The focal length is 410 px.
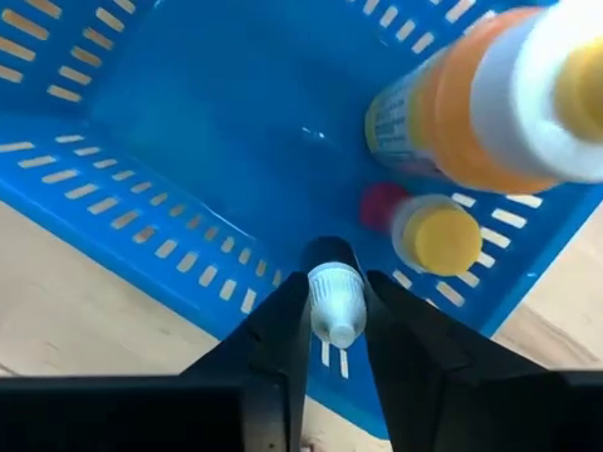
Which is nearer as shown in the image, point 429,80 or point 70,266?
point 429,80

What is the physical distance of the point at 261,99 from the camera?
0.489ft

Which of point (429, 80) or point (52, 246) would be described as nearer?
point (429, 80)

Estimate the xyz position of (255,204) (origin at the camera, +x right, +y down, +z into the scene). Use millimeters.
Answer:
(-17, -8, 156)

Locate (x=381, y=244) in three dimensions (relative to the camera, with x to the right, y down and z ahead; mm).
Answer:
(31, 7, 159)

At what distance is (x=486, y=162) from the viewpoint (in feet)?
0.237

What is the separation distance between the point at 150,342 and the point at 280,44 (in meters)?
0.125

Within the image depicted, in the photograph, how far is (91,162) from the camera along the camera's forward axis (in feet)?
0.430

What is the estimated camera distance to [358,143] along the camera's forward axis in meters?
0.153

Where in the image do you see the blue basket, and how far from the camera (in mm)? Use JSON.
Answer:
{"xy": [94, 163], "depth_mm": 132}

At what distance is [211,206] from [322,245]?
4.8 centimetres

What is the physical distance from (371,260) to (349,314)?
0.070 meters

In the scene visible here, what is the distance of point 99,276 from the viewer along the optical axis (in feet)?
0.524

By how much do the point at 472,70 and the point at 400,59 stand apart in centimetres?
8.3

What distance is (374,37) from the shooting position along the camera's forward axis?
0.144 meters

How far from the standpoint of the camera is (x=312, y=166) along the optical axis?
0.505ft

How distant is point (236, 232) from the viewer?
0.156 m
